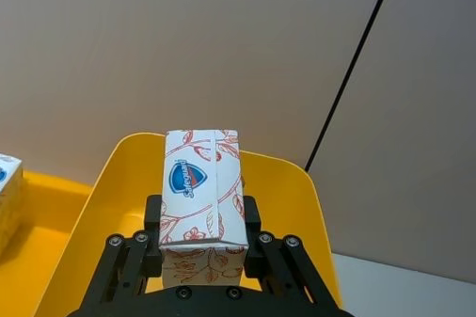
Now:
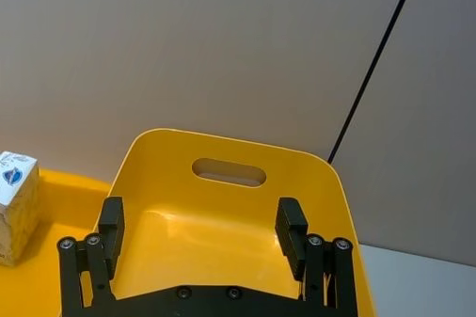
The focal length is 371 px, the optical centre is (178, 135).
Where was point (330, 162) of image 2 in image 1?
[307, 170]
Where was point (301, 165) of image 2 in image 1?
[278, 172]
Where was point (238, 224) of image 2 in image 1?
hidden
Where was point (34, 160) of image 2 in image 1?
[19, 161]
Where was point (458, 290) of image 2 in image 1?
[426, 296]
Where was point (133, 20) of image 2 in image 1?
[120, 27]
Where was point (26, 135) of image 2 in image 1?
[11, 138]
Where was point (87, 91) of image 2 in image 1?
[74, 95]
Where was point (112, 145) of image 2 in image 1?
[96, 149]
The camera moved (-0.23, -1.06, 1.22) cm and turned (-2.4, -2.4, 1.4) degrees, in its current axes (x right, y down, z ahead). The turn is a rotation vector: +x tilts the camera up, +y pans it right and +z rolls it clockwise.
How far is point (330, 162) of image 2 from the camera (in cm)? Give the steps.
In image 1: (307, 170)
Lens distortion: small
With the camera's turn undone = (307, 170) rotated by (2.4, 2.4, -1.4) degrees = (325, 151)
Disparity in y = 151 − 162 = -11 px
Pixels from centre = 151 − 135 = 16 px
Depth = (focal length × move down − pixels from centre × move ahead) / disparity = (371 × (-1.06) − 16 × 1.22) / (-11) = (-393.26 − 19.52) / (-11) = -412.78 / (-11) = 37.5 cm
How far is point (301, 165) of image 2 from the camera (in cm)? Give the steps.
In image 1: (278, 172)
Lens distortion: small
With the camera's turn undone = (278, 172) rotated by (2.4, 2.4, -1.4) degrees = (295, 154)
Disparity in y = 154 − 165 = -11 px
Pixels from centre = 154 − 135 = 19 px
Depth = (focal length × move down − pixels from centre × move ahead) / disparity = (371 × (-1.06) − 19 × 1.22) / (-11) = (-393.26 − 23.18) / (-11) = -416.44 / (-11) = 37.9 cm
